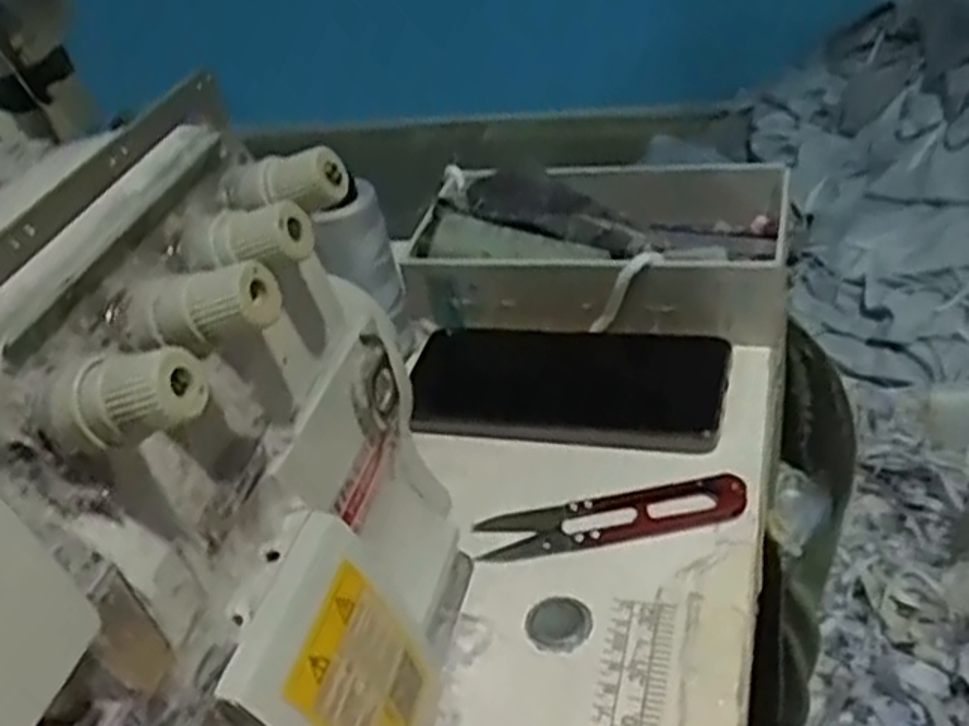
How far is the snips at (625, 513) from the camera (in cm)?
42.6
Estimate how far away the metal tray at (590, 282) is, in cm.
56.8
